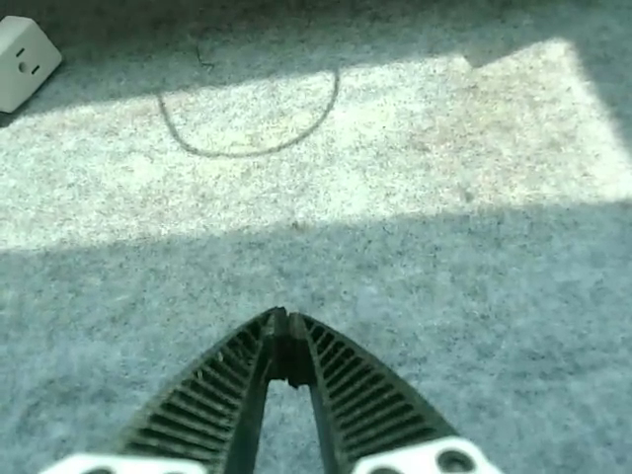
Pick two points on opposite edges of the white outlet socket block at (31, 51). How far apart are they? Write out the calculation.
True size: about 4.2 cm
Edge pixels: (31, 19), (31, 96)
Size in the image = 96 - 19 = 77 px
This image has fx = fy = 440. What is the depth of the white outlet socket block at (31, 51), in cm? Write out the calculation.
Depth = focal length * true size / size in the image = 440 * 4.2 / 77 = 24.0 cm
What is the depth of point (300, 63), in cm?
24.8
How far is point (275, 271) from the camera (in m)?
0.183
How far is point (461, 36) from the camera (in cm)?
24.6
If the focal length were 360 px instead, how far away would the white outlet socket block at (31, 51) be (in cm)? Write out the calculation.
Depth = focal length * true size / size in the image = 360 * 4.2 / 77 = 19.6 cm
